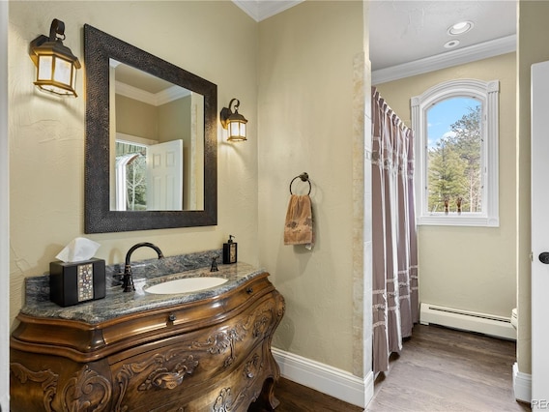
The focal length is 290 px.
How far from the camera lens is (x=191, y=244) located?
1846 mm

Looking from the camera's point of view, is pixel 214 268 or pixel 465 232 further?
pixel 465 232

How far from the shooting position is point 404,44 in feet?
9.13

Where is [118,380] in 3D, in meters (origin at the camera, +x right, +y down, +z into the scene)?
(-0.52, 0.58, 0.97)

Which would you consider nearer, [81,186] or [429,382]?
[81,186]

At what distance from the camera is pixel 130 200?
1.54m

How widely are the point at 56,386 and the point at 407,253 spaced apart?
2.68m

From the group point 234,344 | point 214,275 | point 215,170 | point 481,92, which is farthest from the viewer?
point 481,92

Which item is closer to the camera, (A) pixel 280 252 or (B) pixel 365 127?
(B) pixel 365 127

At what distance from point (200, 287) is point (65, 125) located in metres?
1.01

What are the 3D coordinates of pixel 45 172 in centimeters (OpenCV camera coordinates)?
(-98, -14, 126)

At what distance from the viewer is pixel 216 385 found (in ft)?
4.33

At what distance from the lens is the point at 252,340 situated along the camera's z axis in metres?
1.49

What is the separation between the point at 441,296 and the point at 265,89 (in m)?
2.79

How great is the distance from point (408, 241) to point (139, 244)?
2446 millimetres

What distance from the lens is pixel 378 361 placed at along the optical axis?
2027 millimetres

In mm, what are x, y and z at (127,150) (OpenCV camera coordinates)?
(-776, -293, 1540)

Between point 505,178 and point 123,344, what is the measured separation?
3.35 metres

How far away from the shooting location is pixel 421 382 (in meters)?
2.01

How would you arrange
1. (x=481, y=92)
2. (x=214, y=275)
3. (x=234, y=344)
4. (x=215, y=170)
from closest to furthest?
(x=234, y=344), (x=214, y=275), (x=215, y=170), (x=481, y=92)

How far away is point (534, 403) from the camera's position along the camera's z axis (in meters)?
1.64

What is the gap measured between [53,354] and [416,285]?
10.0 feet

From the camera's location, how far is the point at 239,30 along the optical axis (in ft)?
7.16
